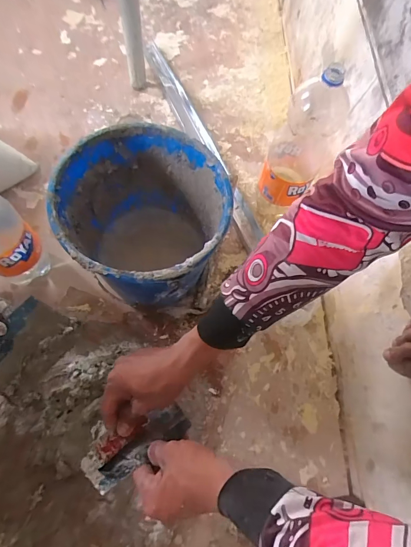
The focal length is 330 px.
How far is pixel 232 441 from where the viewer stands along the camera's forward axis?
0.604 meters

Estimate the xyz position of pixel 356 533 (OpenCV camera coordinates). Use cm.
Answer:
(11.4, 19.7, 25.2)

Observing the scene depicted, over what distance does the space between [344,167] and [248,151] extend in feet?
2.042

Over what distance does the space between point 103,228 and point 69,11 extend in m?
0.791

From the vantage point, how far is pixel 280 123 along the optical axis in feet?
2.920

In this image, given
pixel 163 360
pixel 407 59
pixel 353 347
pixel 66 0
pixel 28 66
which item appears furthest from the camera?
pixel 66 0

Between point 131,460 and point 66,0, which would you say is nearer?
point 131,460

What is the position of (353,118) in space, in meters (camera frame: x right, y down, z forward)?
(0.276, -0.289, 0.621)

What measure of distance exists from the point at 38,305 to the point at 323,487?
568 mm

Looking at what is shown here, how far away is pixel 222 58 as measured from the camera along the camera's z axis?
3.153 ft

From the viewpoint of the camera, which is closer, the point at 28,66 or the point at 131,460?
the point at 131,460

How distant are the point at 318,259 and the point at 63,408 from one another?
19.31 inches

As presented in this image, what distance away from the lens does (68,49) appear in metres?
0.926

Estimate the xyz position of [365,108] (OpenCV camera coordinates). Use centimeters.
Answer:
(28.2, -29.1, 58.7)

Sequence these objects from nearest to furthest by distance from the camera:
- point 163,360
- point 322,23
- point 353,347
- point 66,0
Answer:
point 163,360, point 353,347, point 322,23, point 66,0

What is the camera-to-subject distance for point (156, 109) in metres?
0.865

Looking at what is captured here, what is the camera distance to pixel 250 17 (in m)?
1.044

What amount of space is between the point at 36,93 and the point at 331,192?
2.951 ft

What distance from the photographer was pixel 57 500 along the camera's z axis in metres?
0.542

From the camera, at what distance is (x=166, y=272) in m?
0.438

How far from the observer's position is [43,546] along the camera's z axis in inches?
20.28

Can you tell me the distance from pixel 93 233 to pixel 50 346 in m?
0.226
